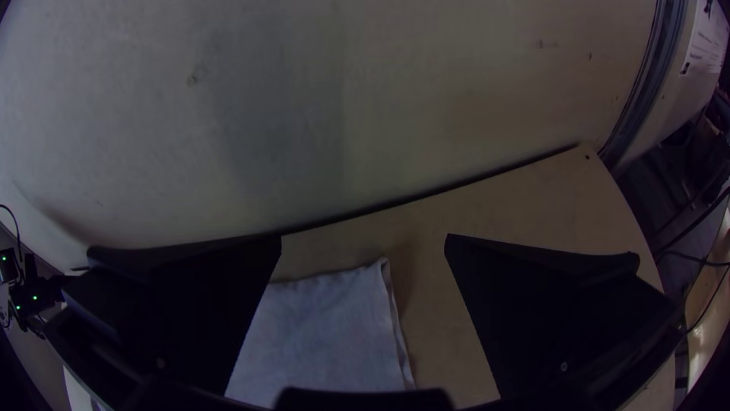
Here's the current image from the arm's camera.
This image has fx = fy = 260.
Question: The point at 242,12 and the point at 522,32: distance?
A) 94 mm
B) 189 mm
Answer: B

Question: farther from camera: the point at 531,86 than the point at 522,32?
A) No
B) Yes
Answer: B

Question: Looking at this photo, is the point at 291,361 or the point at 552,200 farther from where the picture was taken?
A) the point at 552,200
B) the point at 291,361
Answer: A

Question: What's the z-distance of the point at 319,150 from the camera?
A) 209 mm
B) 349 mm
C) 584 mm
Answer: A

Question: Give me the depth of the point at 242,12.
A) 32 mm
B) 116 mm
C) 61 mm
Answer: B

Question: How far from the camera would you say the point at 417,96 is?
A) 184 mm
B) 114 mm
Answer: A

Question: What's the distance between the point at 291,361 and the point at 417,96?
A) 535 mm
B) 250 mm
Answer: B

